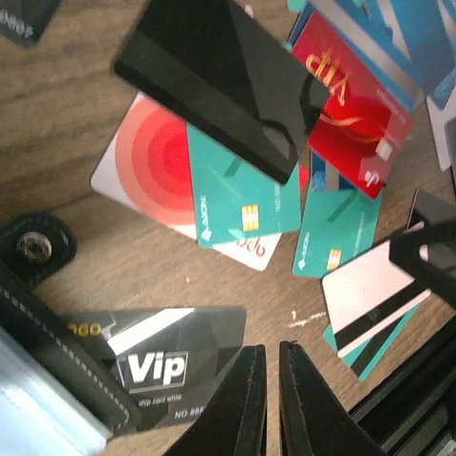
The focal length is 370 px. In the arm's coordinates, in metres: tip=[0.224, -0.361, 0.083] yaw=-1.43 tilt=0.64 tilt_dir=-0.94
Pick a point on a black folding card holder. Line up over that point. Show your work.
Black folding card holder: at (198, 56)
Spot straight below the gripper: (175, 293)
Gap right in the picture ≈ 0.012 m
Gap up in the picture ≈ 0.095 m
Picture right, in the arm's axes = (cos(yaw), sin(yaw)) = (cos(-1.43), sin(-1.43)) = (0.140, -0.990)
Picture up, in the arm's axes = (-sin(yaw), cos(yaw)) = (0.990, 0.140)
Move = gap right × picture right + gap up × picture up = 0.012 × (0.140, -0.990) + 0.095 × (0.990, 0.140) = (0.096, 0.001) m
Target = tip + move = (0.224, -0.361) + (0.096, 0.001) = (0.320, -0.360) m
Distance to move = √(0.096² + 0.001²) = 0.096 m
Lined up to begin with (within 0.02 m)? 0.096 ≥ 0.02, so no
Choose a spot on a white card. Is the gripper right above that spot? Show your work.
White card: at (358, 289)
Spot straight below the gripper: (175, 293)
Gap right in the picture ≈ 0.108 m
Gap up in the picture ≈ -0.018 m
Picture right, in the arm's axes = (cos(yaw), sin(yaw)) = (cos(-1.43), sin(-1.43)) = (0.140, -0.990)
Picture up, in the arm's axes = (-sin(yaw), cos(yaw)) = (0.990, 0.140)
Move = gap right × picture right + gap up × picture up = 0.108 × (0.140, -0.990) + (-0.018) × (0.990, 0.140) = (-0.003, -0.109) m
Target = tip + move = (0.224, -0.361) + (-0.003, -0.109) = (0.221, -0.470) m
Distance to move = √((-0.003)² + (-0.109)²) = 0.109 m
Lined up (within 0.02 m)? 0.109 ≥ 0.02, so no
